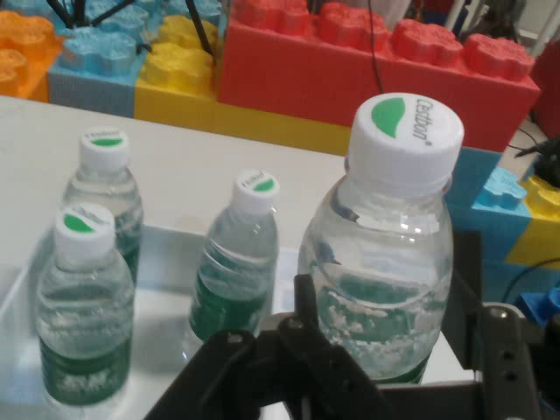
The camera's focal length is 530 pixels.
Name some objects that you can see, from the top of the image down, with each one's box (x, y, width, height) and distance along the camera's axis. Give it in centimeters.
1. red toy building block: [218, 0, 321, 151], 95.5 cm
2. orange toy building block: [0, 11, 62, 91], 93.8 cm
3. yellow toy building block: [158, 15, 59, 35], 108.4 cm
4. blue toy building block: [47, 28, 98, 89], 97.4 cm
5. blue toy building block: [445, 146, 56, 62], 112.7 cm
6. yellow toy building block: [507, 176, 53, 90], 126.4 cm
7. white plastic tray: [0, 227, 297, 193], 48.8 cm
8. blue toy building block: [515, 287, 45, 39], 100.6 cm

